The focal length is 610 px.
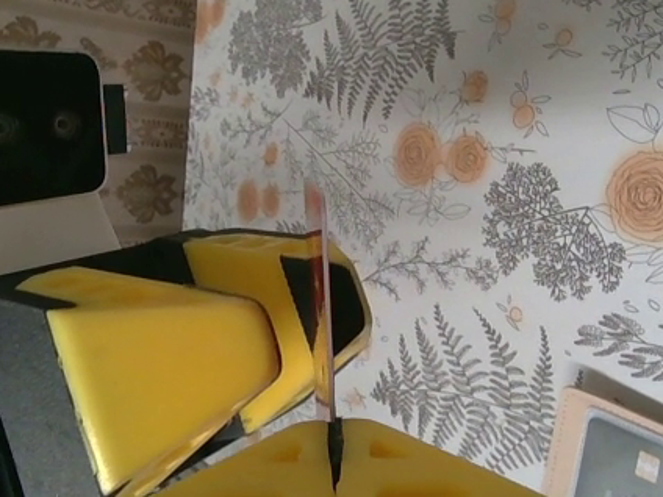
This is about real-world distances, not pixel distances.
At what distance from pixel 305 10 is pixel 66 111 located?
1.116 ft

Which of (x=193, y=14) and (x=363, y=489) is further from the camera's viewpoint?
(x=193, y=14)

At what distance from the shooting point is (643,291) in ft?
0.872

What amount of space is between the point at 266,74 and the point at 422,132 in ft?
0.663

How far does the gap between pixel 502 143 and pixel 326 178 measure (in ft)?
0.528

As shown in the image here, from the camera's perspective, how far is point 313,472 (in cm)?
7.5

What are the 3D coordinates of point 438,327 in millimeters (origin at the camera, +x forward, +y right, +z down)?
(364, 63, 46)

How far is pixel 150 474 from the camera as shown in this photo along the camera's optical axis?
11.8cm

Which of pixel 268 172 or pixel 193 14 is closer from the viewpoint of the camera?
pixel 268 172

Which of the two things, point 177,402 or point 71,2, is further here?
point 71,2

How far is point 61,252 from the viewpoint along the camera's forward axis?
0.563 ft

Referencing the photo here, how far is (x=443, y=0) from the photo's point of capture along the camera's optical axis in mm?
354

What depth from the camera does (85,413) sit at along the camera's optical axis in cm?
11.0

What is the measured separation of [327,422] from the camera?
0.293 ft

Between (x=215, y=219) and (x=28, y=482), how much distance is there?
48.6cm

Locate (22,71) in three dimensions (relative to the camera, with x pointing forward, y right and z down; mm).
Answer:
(160, -83, -48)

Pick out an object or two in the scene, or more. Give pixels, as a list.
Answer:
- red card (322, 297)

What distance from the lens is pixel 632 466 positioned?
0.852 feet
